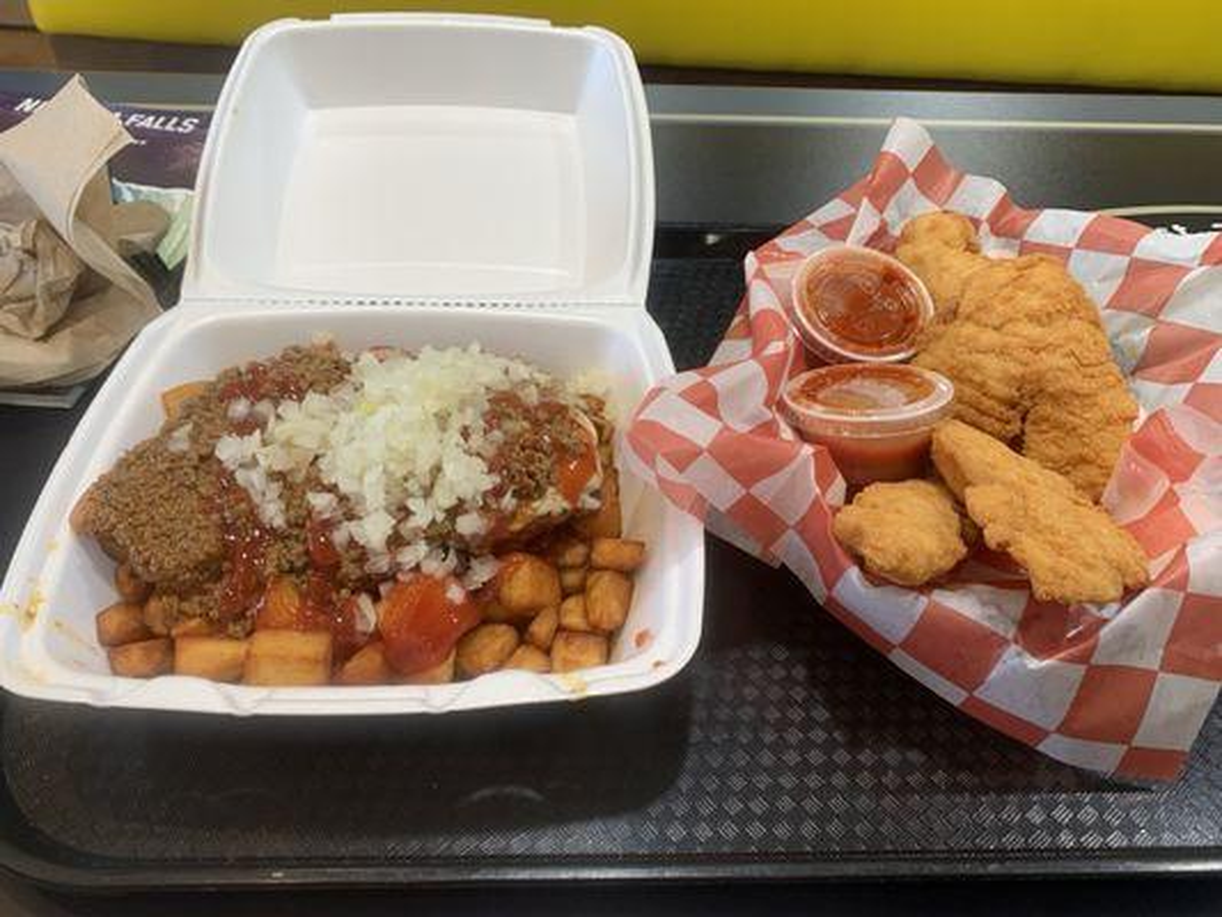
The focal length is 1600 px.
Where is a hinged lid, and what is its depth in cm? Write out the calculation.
Position in the image: (425, 166)
Endpoints: (200, 170), (649, 157)
Size in the image = √((649 - 200)² + (170 - 157)²) = 449 px
Actual size ≈ 21.7 cm
Depth = focal length × actual size / size in the image = 1600 × 21.7 / 449 = 77.3 cm
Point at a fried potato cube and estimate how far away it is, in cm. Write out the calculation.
Position in the image: (287, 659)
Endpoints: (246, 661), (329, 654)
Size in the image = √((329 - 246)² + (661 - 654)²) = 83 px
Actual size ≈ 2.9 cm
Depth = focal length × actual size / size in the image = 1600 × 2.9 / 83 = 55.9 cm
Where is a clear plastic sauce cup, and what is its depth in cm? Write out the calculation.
Position in the image: (870, 416)
Endpoints: (782, 404), (945, 416)
Size in the image = √((945 - 782)² + (416 - 404)²) = 163 px
Actual size ≈ 6.4 cm
Depth = focal length × actual size / size in the image = 1600 × 6.4 / 163 = 62.8 cm
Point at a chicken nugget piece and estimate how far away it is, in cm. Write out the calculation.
Position in the image: (1035, 367)
Endpoints: (970, 276), (1110, 475)
Size in the image = √((1110 - 970)² + (475 - 276)²) = 243 px
Actual size ≈ 9.7 cm
Depth = focal length × actual size / size in the image = 1600 × 9.7 / 243 = 63.9 cm
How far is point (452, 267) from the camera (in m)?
0.732
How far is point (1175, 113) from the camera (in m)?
0.918
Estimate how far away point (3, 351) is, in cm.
67.8
